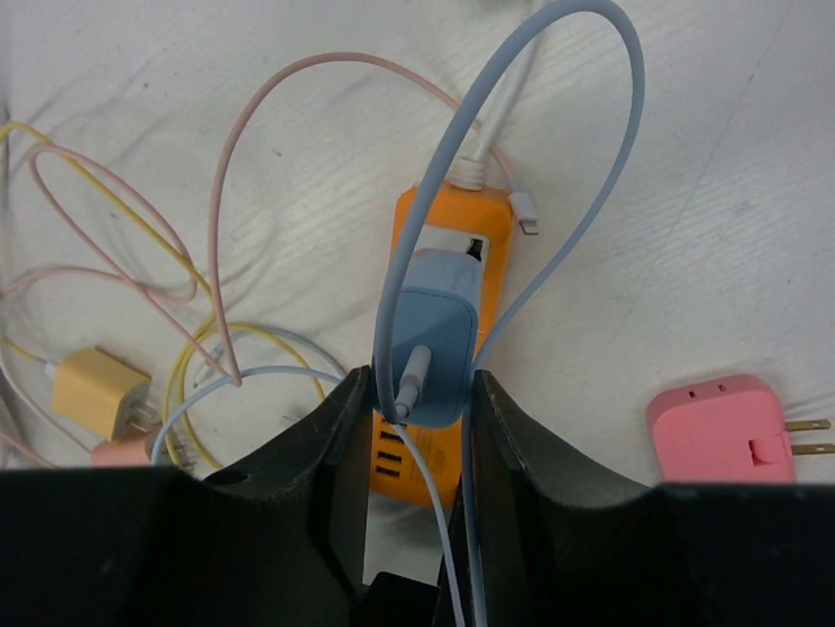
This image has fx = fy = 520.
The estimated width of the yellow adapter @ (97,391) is 4.8 centimeters.
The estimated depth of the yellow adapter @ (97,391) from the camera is 29.0 centimeters.
